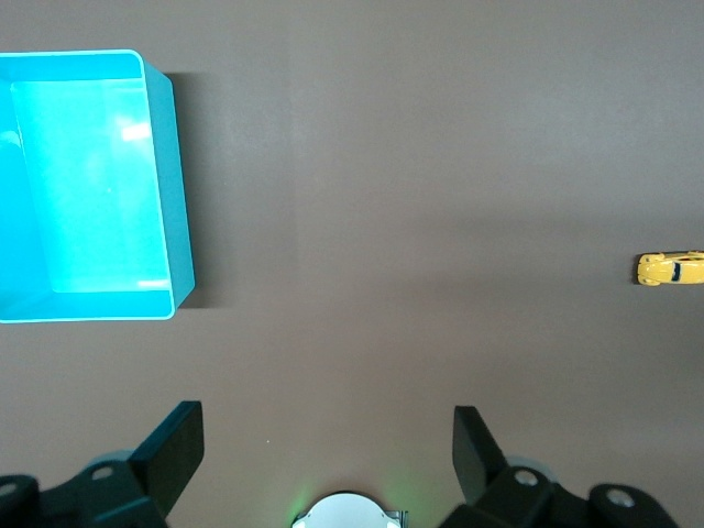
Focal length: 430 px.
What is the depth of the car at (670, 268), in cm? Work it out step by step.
Physical size ≈ 4.3 cm
Edges: (670, 253), (671, 283)
Size in the image = √((671 − 670)² + (283 − 253)²) = 30 px
Distance = focal length × physical size ÷ size in the image = 430 × 4.3 ÷ 30 = 61.6 cm
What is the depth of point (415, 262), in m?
0.63
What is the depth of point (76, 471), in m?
0.72
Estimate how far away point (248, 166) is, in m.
0.60
